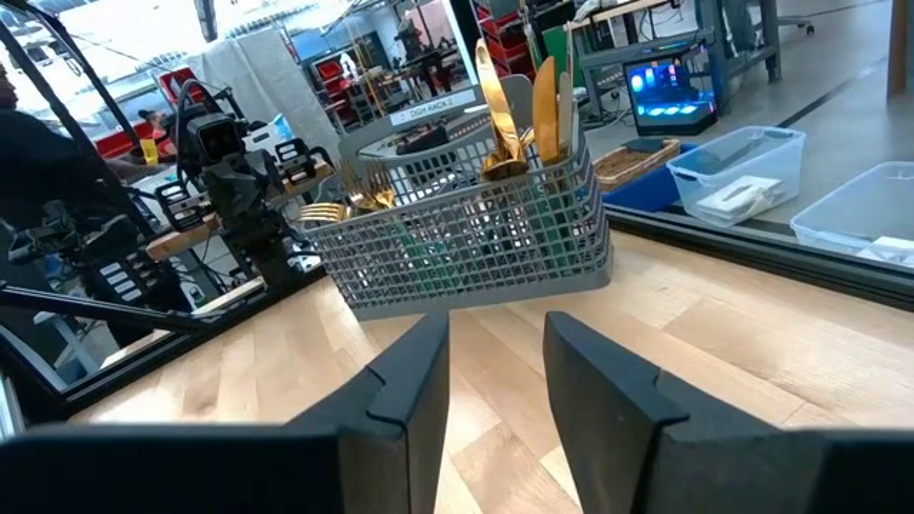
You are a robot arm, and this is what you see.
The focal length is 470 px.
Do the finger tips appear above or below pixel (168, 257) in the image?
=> below
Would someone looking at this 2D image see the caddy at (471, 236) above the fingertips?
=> yes
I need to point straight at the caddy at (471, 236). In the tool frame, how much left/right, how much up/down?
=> right by 0.6 cm, then down by 8.5 cm
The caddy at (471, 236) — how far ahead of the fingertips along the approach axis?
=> about 32.9 cm
